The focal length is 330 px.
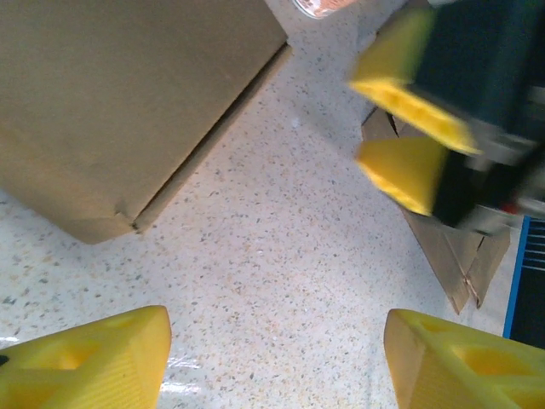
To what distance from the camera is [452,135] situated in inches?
4.97

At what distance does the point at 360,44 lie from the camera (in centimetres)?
35.1

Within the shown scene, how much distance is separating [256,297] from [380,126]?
232mm

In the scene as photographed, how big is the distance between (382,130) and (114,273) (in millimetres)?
306

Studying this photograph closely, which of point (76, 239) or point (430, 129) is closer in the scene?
point (430, 129)

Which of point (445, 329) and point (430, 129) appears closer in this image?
point (445, 329)

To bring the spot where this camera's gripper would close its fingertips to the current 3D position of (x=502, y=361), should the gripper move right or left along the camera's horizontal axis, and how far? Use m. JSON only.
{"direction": "right", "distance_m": 0.046}

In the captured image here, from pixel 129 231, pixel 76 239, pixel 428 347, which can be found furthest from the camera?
pixel 76 239

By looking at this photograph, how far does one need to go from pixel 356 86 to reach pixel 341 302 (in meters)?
0.254

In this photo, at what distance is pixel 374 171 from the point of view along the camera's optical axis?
0.230 metres

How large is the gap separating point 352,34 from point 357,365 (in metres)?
0.357

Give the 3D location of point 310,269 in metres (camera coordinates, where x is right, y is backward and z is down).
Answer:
(0.036, -0.317, 0.063)

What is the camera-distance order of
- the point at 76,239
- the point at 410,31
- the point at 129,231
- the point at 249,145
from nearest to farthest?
1. the point at 410,31
2. the point at 129,231
3. the point at 76,239
4. the point at 249,145

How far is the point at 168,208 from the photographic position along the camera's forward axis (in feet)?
0.756

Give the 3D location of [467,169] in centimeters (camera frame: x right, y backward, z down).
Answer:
(12.7, -21.4, -2.2)

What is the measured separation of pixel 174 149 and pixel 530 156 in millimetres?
167

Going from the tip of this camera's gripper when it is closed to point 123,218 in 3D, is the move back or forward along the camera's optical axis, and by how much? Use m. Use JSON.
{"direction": "forward", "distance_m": 0.067}

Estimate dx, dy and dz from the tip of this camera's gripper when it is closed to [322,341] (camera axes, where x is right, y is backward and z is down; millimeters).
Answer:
(49, -237, 103)

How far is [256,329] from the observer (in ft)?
0.920

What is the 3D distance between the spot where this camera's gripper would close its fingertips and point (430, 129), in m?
0.099

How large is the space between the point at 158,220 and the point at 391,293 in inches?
11.82

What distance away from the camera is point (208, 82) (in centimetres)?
18.5

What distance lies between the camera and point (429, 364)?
68 millimetres

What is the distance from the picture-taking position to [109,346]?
6.8 centimetres

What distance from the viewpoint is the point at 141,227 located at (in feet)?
0.549

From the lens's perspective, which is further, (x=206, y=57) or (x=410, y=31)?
(x=206, y=57)

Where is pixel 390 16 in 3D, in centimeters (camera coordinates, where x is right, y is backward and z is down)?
(13.7, -38.1, -21.7)
